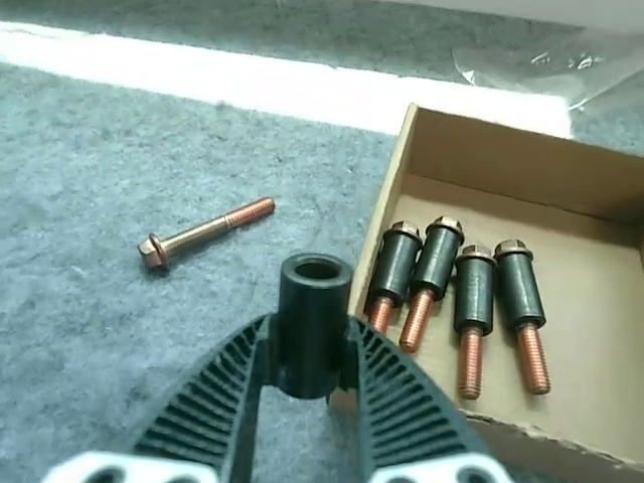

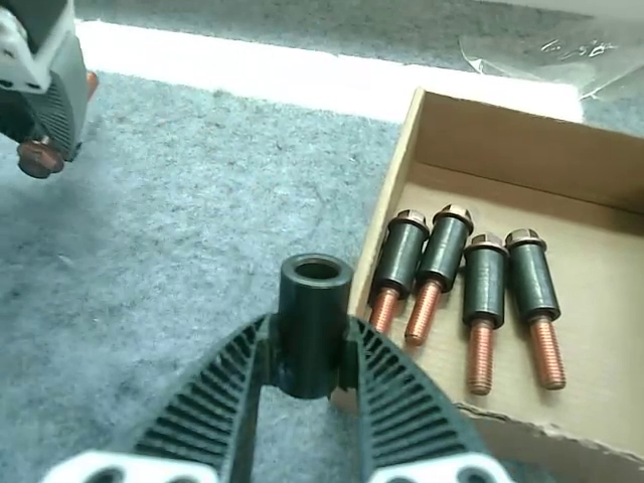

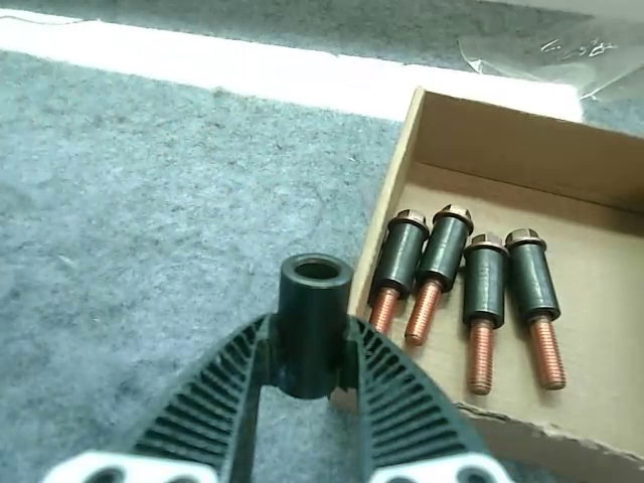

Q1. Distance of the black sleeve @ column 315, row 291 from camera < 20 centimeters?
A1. yep

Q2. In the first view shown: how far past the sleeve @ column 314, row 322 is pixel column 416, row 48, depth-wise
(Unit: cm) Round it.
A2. 25 centimeters

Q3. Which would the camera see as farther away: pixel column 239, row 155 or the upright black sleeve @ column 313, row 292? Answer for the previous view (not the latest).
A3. pixel column 239, row 155

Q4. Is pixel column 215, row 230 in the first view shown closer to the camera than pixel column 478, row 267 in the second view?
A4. nope

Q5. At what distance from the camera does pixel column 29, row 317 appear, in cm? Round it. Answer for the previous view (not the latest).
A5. 20 centimeters

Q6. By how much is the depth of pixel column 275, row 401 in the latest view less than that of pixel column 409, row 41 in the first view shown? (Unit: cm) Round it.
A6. 19 centimeters

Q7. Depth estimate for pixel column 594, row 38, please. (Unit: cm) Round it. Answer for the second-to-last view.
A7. 34 centimeters

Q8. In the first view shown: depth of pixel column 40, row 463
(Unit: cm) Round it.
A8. 18 centimeters

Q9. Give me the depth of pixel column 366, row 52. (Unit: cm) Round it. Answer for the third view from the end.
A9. 36 centimeters

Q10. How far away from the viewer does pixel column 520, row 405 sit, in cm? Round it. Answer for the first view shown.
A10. 20 centimeters

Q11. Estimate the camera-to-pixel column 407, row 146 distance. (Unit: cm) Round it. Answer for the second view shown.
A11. 21 centimeters

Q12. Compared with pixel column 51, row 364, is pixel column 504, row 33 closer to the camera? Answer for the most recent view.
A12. nope

